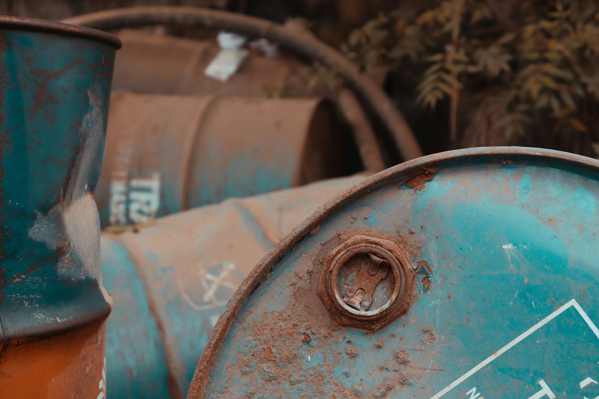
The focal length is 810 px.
Question: Tell me the distance from the viewpoint to the barrel on its side seen at (209,150). Use metres. Reply in plain English.
Answer: Depth: 1.92 m.

